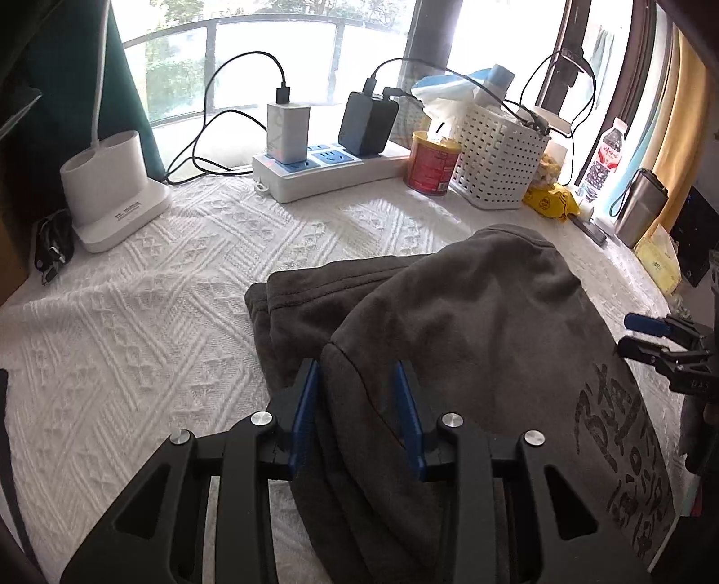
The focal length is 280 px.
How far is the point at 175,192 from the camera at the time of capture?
224mm

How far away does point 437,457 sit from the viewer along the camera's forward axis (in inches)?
2.52

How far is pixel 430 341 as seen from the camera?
134mm

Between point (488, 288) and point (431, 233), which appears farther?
point (431, 233)

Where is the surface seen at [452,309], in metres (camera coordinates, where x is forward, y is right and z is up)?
(0.146, 0.053, -0.006)

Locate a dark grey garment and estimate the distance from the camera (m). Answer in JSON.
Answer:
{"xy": [472, 342], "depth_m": 0.136}

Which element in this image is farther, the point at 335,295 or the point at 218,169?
the point at 218,169

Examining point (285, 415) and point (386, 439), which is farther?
point (386, 439)

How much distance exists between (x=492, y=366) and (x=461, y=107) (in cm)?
27.8

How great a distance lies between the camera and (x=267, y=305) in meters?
0.139

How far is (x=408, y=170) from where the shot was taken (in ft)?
0.947

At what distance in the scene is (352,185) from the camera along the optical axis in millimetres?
271

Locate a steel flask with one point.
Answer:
[641, 207]

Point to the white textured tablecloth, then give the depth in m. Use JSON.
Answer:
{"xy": [157, 315], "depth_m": 0.137}

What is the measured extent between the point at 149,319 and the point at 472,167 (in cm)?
33.8

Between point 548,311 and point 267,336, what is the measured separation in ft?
0.644

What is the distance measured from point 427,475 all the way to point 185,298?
0.159m

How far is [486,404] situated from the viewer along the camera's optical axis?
11.8 cm

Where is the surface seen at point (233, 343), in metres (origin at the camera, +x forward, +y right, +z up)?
(0.139, -0.067, -0.025)

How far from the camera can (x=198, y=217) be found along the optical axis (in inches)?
7.99
